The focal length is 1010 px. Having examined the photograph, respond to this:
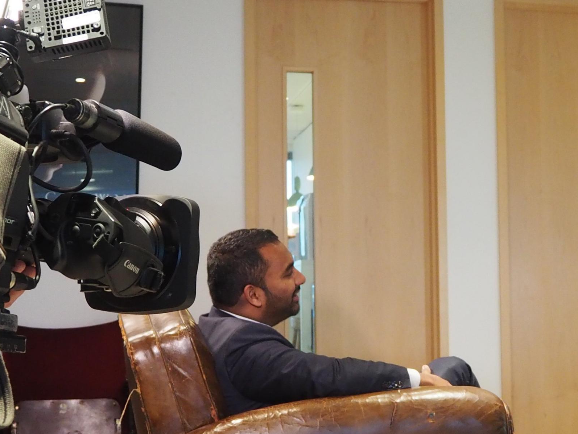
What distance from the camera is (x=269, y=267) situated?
2.95 m

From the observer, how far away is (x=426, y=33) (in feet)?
17.4

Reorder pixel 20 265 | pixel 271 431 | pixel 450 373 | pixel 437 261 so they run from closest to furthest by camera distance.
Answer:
pixel 20 265
pixel 271 431
pixel 450 373
pixel 437 261

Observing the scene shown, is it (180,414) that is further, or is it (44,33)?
(180,414)

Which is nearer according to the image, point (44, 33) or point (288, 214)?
point (44, 33)

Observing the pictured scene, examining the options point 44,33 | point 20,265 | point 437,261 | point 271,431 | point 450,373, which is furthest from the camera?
point 437,261

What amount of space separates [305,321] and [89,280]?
4030 mm

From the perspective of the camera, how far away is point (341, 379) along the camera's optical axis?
2573 millimetres

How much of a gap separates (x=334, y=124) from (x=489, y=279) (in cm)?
113

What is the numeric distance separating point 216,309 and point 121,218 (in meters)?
1.88

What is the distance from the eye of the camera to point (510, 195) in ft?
17.2

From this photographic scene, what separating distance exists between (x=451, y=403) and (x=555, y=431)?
3.11 metres

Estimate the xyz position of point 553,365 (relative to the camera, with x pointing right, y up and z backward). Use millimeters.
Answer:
(1393, -785, -5192)

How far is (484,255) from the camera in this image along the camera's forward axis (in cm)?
516

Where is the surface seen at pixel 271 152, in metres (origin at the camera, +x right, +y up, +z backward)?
(-0.08, 0.32, -5.15)

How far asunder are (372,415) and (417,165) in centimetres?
308

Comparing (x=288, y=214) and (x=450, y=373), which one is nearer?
(x=450, y=373)

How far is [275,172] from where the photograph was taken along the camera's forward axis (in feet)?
16.8

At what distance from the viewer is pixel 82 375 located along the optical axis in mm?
4529

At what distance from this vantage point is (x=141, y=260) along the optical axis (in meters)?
1.13

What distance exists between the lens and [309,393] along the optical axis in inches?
102

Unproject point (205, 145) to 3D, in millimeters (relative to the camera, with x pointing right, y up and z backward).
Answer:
(-392, 342, -5056)

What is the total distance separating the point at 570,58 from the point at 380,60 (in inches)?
41.0
